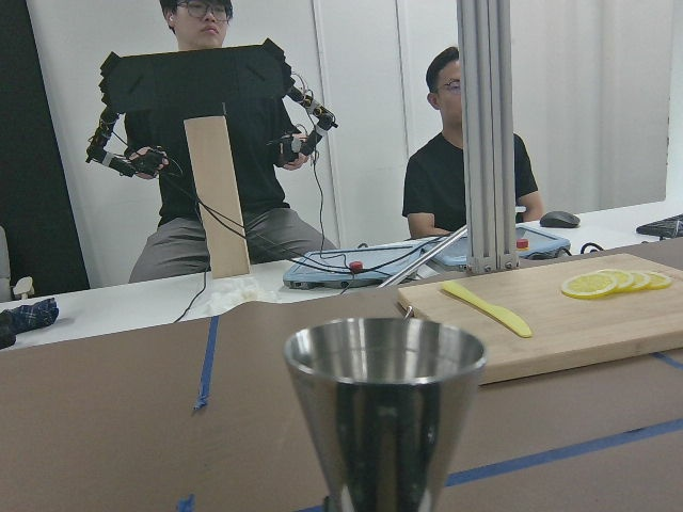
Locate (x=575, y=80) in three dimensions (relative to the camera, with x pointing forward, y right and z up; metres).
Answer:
(2.576, 1.215, 0.929)

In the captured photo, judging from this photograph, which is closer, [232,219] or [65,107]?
[232,219]

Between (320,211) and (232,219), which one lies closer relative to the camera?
(232,219)

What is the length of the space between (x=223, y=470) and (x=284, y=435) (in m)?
0.053

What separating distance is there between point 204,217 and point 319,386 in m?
1.164

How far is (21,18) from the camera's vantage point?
2043 millimetres

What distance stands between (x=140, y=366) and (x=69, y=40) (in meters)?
2.188

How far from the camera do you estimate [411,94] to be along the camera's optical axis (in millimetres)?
2595

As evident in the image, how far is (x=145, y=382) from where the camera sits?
0.498 meters

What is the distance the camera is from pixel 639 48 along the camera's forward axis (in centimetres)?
222.6

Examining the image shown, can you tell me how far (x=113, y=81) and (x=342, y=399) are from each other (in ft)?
4.001

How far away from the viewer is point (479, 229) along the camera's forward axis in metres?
0.687

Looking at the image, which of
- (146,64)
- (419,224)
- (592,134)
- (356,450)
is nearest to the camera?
(356,450)

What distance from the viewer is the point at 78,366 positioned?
556 millimetres

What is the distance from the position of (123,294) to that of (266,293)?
1.347 ft

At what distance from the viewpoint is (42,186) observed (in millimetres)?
2159

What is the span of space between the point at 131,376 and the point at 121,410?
7.2 centimetres

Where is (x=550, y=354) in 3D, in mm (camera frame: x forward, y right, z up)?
(425, 178, -82)

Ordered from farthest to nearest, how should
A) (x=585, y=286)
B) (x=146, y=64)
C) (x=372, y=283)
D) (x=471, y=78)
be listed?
(x=146, y=64)
(x=372, y=283)
(x=471, y=78)
(x=585, y=286)

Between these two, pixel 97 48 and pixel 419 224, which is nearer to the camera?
pixel 419 224

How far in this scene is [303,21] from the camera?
2.401m

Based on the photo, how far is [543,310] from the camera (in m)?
0.518

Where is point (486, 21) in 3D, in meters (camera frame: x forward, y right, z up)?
(0.622, 0.181, 0.298)
